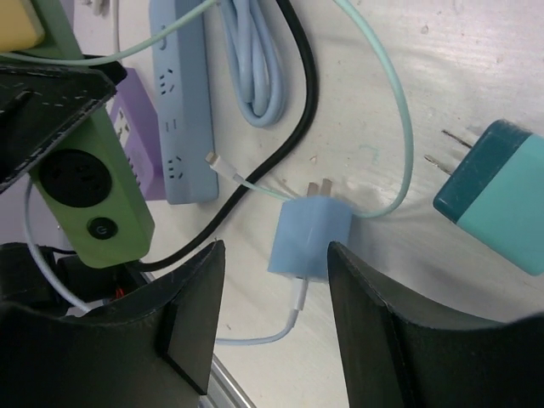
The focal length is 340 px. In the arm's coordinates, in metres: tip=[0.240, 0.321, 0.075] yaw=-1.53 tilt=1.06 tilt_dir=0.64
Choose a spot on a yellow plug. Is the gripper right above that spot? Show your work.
Yellow plug: pixel (21, 30)
Where the gripper would land: (322, 240)
Offset right in the picture ≈ -0.074 m
Offset up in the picture ≈ 0.093 m
Picture right, in the arm's axes = (cos(yaw), sin(yaw)) = (cos(-1.53), sin(-1.53)) = (0.041, -0.999)
Picture up, in the arm's axes = (-sin(yaw), cos(yaw)) = (0.999, 0.041)
Move = offset right * picture right + offset up * picture up = -0.074 * (0.041, -0.999) + 0.093 * (0.999, 0.041) = (0.090, 0.078) m
Target = tip + move = (0.240, 0.321) + (0.090, 0.078) = (0.330, 0.399) m
Length of the move = sqrt(0.090^2 + 0.078^2) = 0.119 m
Lined up (within 0.02 m)? 0.119 >= 0.02, so no
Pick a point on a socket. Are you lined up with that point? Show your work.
Socket: pixel (184, 108)
Where the gripper would land: (322, 240)
Offset right in the picture ≈ -0.133 m
Offset up in the picture ≈ 0.087 m
Picture right, in the arm's axes = (cos(yaw), sin(yaw)) = (cos(-1.53), sin(-1.53)) = (0.041, -0.999)
Picture up, in the arm's axes = (-sin(yaw), cos(yaw)) = (0.999, 0.041)
Move = offset right * picture right + offset up * picture up = -0.133 * (0.041, -0.999) + 0.087 * (0.999, 0.041) = (0.081, 0.136) m
Target = tip + move = (0.240, 0.321) + (0.081, 0.136) = (0.321, 0.457) m
Length of the move = sqrt(0.081^2 + 0.136^2) = 0.158 m
Lined up (within 0.02 m)? 0.158 >= 0.02, so no
